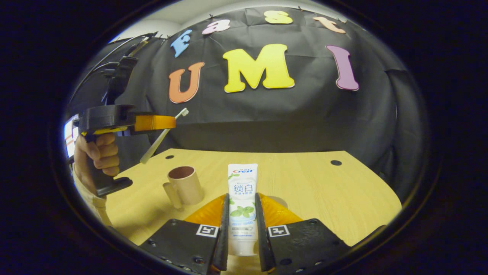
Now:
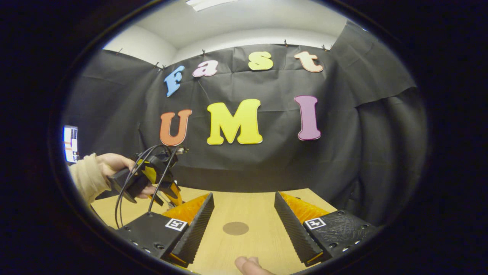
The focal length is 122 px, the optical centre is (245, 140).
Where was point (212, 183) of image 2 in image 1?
[233, 141]
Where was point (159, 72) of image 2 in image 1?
[164, 42]
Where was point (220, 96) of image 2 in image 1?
[237, 44]
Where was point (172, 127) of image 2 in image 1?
[182, 83]
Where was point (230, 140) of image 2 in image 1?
[254, 85]
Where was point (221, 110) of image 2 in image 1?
[240, 55]
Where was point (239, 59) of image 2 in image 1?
[253, 16]
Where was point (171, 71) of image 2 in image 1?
[177, 37]
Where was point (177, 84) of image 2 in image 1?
[186, 44]
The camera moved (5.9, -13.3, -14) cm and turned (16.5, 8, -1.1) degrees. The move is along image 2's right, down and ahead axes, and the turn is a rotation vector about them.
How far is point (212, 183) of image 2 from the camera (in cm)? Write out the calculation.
In image 1: (233, 141)
Lens distortion: too large to triangulate
Depth by eye ~ 73.1 cm
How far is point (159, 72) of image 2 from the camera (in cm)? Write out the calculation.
In image 1: (164, 42)
Lens distortion: too large to triangulate
Depth by eye ~ 95.5 cm
